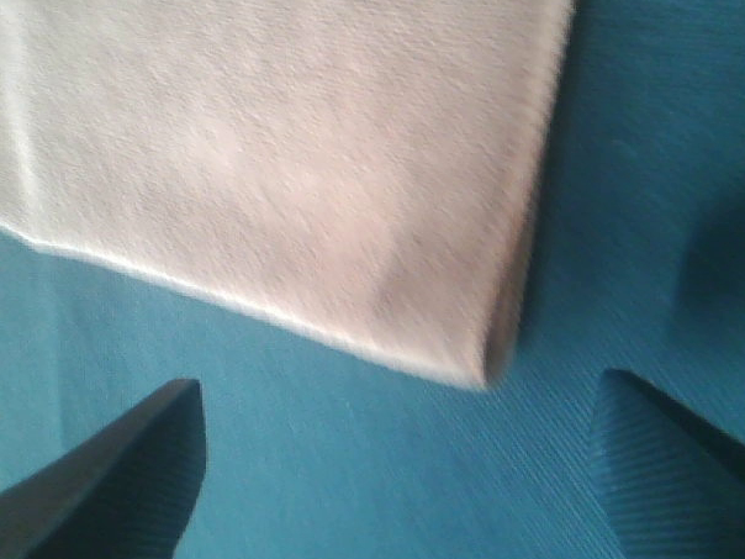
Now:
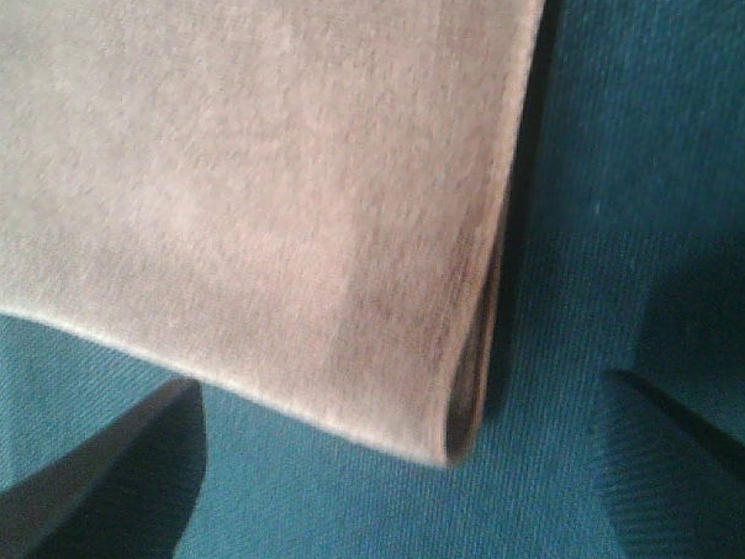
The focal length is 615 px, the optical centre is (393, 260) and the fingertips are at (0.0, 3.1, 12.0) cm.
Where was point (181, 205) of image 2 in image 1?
[224, 144]
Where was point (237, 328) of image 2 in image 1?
[281, 262]
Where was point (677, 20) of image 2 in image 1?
out of view
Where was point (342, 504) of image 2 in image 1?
[377, 429]
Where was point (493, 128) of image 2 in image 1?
[533, 71]
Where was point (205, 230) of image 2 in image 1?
[248, 169]
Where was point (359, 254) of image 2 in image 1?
[399, 192]
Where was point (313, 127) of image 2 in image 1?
[354, 71]
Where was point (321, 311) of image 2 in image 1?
[363, 246]
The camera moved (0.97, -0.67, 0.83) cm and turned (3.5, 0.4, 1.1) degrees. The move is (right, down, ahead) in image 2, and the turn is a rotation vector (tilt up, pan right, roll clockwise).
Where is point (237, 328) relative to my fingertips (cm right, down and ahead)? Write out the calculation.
In image 1: (281, 262)
Lens distortion: small
Without the rotation = (281, 262) rotated by (-3.5, -0.4, -1.1) degrees = (277, 302)
Parallax in x = 277 − 237 = 40 px
Pixels from centre = 277 − 393 = -116 px
Depth = (focal length × move right − pixels from centre × move ahead) / parallax = (615 × 0.97 − (-116) × 0.83) / 40 = (596.55 − (-96.28)) / 40 = 692.83 / 40 = 17.3 cm
Right of the camera = (x − centre x) × depth / focal length = (237 − 393) × 17.3 / 615 = -4.4 cm
Down from the camera = (y − centre y) × depth / focal length = (328 − 260) × 17.3 / 615 = 1.9 cm
Offset = (right, down, depth) − fingertips = (-4.4, 1.9, 17.3) − (0.0, 3.1, 12.0) = (-4.4, -1.2, 5.3) cm
Would the fingertips close on that exact spot? no
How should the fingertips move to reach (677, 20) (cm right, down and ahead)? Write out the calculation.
In image 1: out of view, so can't triangulate
Depth ≈ 12.1 cm
Right of the camera = (x − centre x) × depth / focal length = (677 − 393) × 12.1 / 615 = 5.6 cm
Down from the camera = (y − centre y) × depth / focal length = (20 − 260) × 12.1 / 615 = -4.7 cm
Offset = (right, down, depth) − fingertips = (5.6, -4.7, 12.1) − (0.0, 3.1, 12.0) = (5.6, -7.8, 0.1) cm
Would the fingertips close on that exact spot? no
